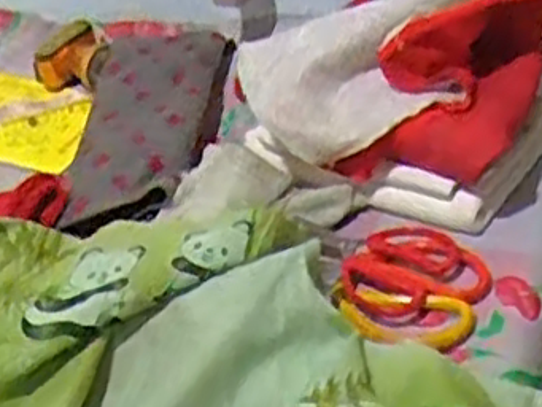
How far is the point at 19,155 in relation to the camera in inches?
38.58

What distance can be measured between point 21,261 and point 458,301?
0.317m

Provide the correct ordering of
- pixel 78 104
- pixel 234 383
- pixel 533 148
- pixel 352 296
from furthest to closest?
pixel 78 104 → pixel 533 148 → pixel 352 296 → pixel 234 383

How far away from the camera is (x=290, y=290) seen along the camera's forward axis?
0.651 meters

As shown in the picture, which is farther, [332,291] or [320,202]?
[320,202]

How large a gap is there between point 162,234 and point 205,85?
1.041 feet

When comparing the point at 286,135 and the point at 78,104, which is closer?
the point at 286,135

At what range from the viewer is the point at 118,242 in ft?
2.262

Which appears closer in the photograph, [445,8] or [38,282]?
[38,282]

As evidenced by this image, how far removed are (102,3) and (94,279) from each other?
22.53 inches

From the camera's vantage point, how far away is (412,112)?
29.93 inches

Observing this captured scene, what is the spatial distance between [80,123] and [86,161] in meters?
0.091

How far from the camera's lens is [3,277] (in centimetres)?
69.3

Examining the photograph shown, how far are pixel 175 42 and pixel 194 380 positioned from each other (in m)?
0.452

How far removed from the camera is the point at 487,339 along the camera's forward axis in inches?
26.65

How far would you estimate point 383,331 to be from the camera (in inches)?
27.22

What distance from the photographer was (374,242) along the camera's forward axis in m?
0.749

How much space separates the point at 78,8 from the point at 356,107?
53.1 cm

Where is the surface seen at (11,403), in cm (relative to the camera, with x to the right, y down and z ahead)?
(-16.9, 13.0, 65.4)

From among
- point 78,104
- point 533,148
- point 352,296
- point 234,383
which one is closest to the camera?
point 234,383

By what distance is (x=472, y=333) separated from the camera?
2.235ft

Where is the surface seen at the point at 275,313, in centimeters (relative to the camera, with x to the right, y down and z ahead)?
(0.3, 7.4, 64.8)

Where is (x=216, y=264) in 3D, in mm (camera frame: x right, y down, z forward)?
(-36, 41, 658)
